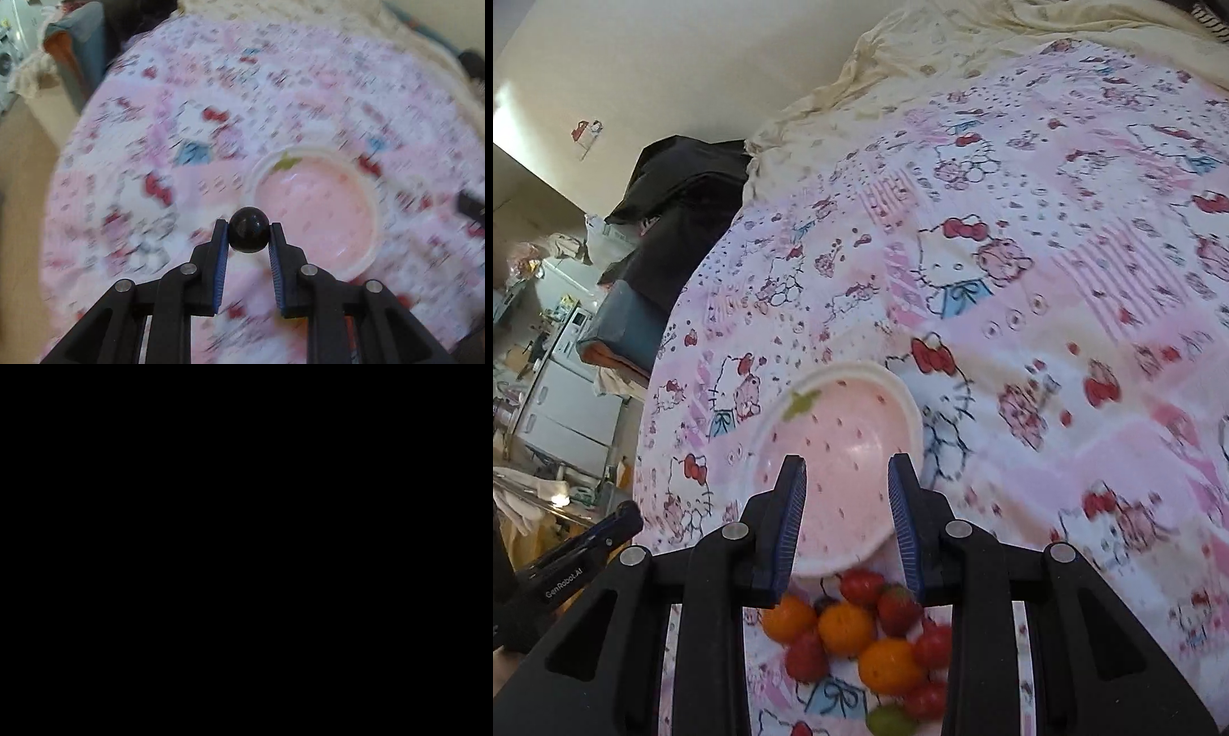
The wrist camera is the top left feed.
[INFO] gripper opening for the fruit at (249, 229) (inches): 0.9
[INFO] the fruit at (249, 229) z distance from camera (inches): 4.3
